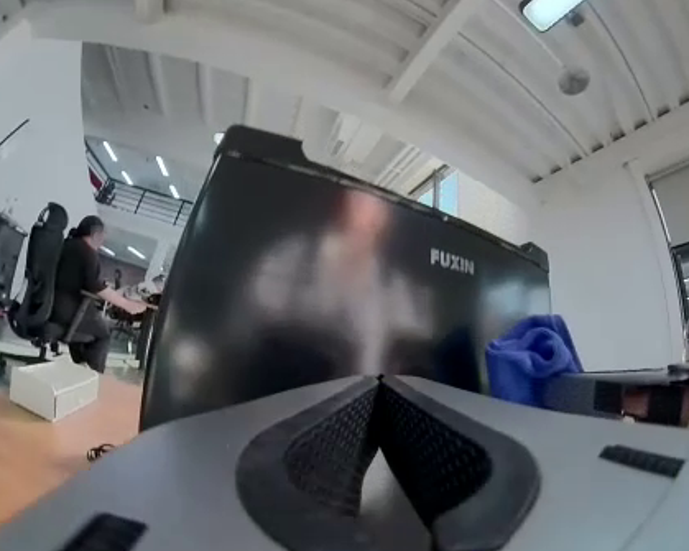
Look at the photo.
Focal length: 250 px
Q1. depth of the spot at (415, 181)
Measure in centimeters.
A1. 552.6

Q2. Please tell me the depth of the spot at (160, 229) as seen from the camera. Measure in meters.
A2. 5.148

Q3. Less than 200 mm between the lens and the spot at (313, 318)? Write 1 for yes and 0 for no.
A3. 1

